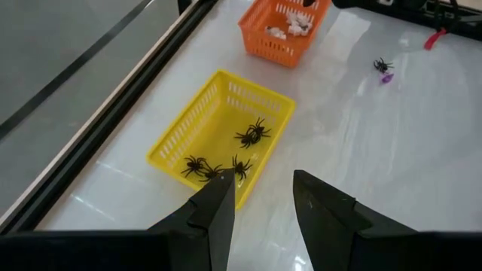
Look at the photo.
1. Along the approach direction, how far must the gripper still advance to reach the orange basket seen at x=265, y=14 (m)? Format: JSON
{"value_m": 0.401}
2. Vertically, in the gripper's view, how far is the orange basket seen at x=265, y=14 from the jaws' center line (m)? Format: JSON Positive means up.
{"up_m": 0.116}
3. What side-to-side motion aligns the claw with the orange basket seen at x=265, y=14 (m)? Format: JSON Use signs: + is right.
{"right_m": 0.030}
